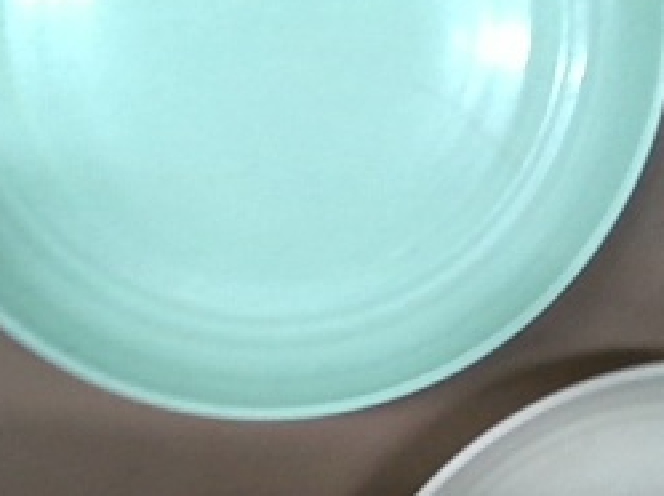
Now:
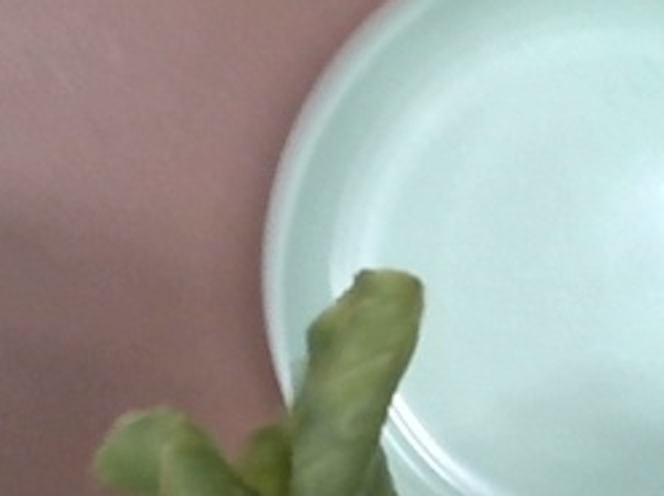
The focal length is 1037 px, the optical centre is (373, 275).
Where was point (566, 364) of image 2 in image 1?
[233, 126]
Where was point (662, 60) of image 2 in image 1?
out of view
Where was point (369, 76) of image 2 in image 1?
out of view
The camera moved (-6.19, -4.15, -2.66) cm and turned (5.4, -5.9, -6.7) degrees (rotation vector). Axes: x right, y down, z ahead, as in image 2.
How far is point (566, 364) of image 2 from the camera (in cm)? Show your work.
Match in image 1: (233, 126)
Lens distortion: small
With the camera's turn undone = (233, 126) rotated by (-5.4, 5.9, 6.7) degrees = (354, 217)
Parallax in x = 354 - 566 = -212 px
Pixels from centre = 354 - 373 = -19 px
Depth = (focal length × move right - pixels from centre × move ahead) / parallax = (1037 × (-6.19) - (-19) × (-2.66)) / (-212) = (-6419.03 - 50.54) / (-212) = -6469.57 / (-212) = 30.5 cm
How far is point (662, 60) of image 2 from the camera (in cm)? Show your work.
Match in image 1: out of view, so can't triangulate
Depth by eye ≈ 29.7 cm
